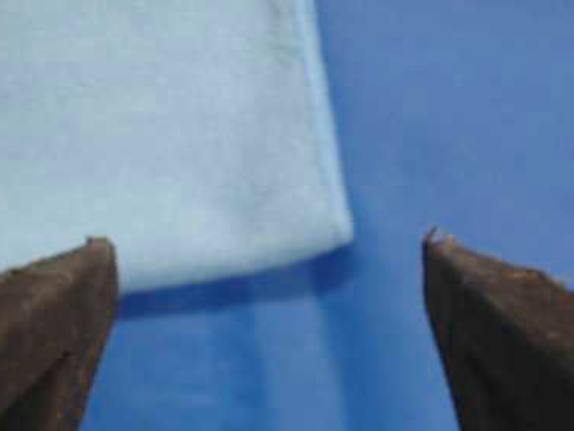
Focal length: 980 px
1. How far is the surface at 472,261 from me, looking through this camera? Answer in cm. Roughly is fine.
15
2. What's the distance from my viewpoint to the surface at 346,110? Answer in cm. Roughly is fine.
28
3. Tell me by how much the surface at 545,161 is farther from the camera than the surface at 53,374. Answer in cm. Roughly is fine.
13
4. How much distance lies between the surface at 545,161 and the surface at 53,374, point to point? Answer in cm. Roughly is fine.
17
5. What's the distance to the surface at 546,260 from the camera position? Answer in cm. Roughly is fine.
27
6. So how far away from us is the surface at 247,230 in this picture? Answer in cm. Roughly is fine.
27
